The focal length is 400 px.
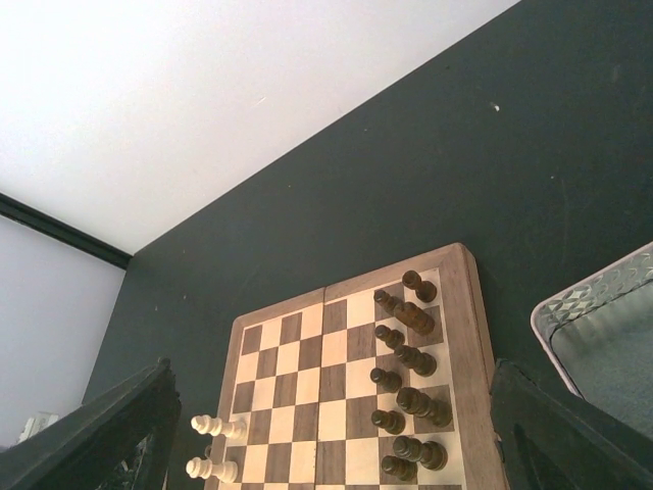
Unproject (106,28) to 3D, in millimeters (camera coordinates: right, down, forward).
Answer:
(-284, -287, 520)

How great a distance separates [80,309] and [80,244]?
143 mm

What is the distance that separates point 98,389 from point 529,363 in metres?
0.743

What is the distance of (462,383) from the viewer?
0.891 feet

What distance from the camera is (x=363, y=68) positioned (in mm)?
559

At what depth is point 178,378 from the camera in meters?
0.547

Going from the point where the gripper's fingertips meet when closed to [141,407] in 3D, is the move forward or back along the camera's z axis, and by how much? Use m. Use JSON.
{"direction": "back", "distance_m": 0.019}

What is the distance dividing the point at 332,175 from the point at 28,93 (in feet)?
1.594

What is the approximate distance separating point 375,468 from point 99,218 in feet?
2.581

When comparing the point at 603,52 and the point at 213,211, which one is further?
the point at 213,211

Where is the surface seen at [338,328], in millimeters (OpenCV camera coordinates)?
(14, 75, 367)

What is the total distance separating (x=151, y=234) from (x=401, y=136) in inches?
24.73

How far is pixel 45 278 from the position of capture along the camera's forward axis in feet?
2.663

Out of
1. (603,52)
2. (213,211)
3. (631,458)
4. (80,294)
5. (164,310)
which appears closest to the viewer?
(631,458)

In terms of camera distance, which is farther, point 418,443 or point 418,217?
point 418,217

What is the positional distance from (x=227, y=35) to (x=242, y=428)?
0.479m

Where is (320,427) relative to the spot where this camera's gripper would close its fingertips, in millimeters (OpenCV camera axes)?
(-4, 116, 233)

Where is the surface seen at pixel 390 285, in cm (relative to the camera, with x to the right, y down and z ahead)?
(6.0, 3.4, 35.2)

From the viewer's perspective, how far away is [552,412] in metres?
0.068

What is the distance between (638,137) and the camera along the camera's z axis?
0.973 feet

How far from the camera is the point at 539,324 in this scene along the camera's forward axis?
0.247 meters

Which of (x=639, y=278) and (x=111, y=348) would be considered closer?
(x=639, y=278)

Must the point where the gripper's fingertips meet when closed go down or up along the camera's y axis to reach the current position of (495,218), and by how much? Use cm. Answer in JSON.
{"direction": "up", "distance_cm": 5.7}

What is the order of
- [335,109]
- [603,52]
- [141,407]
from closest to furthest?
[141,407] → [603,52] → [335,109]

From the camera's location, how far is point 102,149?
27.13 inches

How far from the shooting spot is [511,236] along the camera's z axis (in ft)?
1.068

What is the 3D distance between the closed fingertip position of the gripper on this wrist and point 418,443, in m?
0.176
